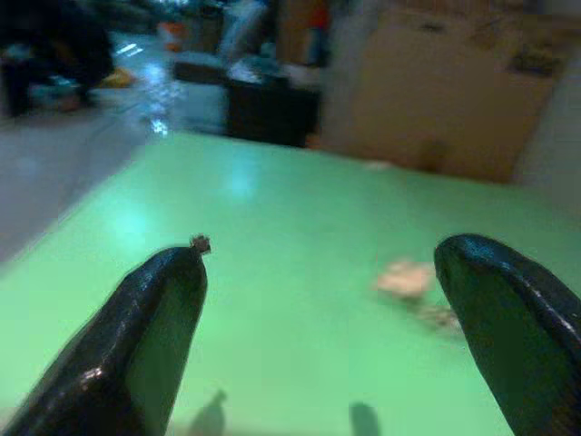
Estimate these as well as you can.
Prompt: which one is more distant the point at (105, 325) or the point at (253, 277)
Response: The point at (253, 277) is more distant.

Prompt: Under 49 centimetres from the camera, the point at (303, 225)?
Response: Yes.

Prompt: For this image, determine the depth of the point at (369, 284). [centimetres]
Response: Looks like 30.1 centimetres.

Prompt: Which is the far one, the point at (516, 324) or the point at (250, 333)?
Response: The point at (250, 333), I'd say.

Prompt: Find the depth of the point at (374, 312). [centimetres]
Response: Its depth is about 27.2 centimetres.

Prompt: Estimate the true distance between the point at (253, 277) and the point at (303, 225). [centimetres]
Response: I'd say 10.8 centimetres.

